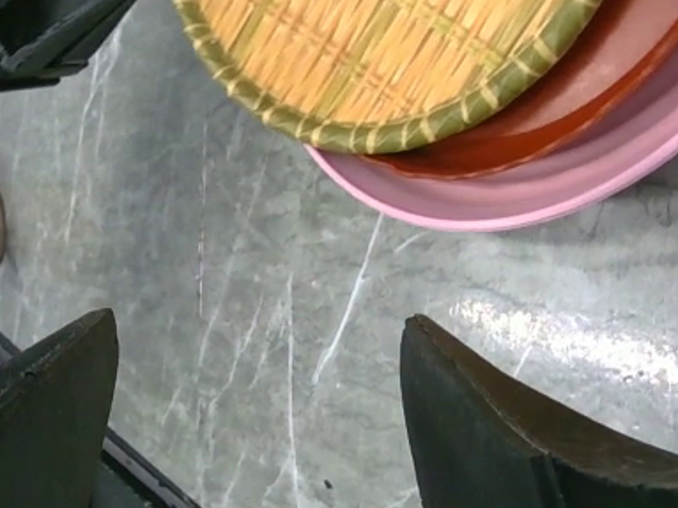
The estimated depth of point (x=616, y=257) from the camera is 20.3 cm.
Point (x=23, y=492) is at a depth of 9.4 cm.
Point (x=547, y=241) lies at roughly 21.9 cm from the camera.
